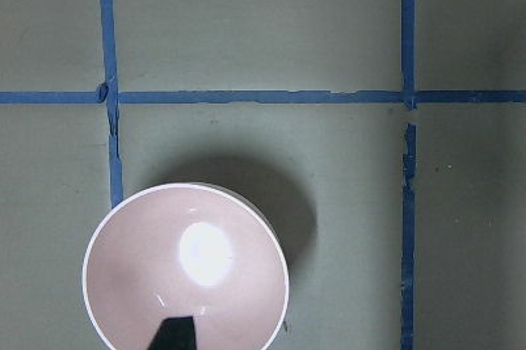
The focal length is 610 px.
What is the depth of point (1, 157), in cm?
50.0
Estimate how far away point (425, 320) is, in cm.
50.8
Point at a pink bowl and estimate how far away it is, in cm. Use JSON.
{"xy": [193, 251], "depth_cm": 49.8}
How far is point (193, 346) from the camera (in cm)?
14.3
